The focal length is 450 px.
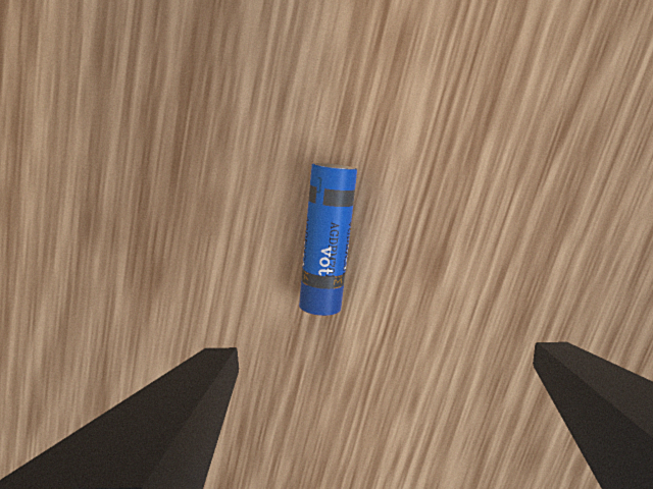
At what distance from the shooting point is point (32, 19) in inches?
8.12

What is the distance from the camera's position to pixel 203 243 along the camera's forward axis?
9.01 inches

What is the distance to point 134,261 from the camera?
23.3 cm

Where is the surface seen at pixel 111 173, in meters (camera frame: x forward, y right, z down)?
(0.222, -0.102, -0.034)

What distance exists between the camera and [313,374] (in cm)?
24.5

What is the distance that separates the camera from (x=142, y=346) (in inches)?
9.63

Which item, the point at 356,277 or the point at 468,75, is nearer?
the point at 468,75

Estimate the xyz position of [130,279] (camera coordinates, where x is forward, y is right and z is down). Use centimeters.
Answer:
(23.5, -9.9, 1.8)

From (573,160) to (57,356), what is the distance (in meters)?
0.283

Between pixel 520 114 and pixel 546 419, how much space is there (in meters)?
0.169

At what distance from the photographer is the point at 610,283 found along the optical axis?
8.88 inches

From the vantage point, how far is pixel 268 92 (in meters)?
0.209

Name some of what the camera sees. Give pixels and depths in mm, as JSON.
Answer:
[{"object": "battery", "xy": [327, 237], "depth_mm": 204}]

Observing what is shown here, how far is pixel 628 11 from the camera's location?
0.635 feet

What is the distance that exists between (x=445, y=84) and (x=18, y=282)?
0.233m

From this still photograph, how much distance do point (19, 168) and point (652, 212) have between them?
310mm
